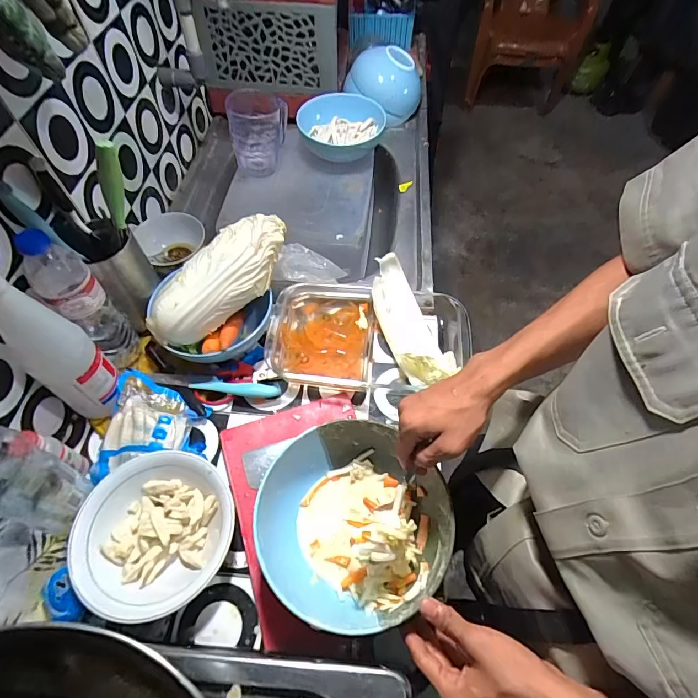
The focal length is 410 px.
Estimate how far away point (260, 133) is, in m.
0.695
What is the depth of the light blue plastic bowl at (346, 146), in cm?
80.2
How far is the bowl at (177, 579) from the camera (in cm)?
45.9
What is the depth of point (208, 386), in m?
0.565
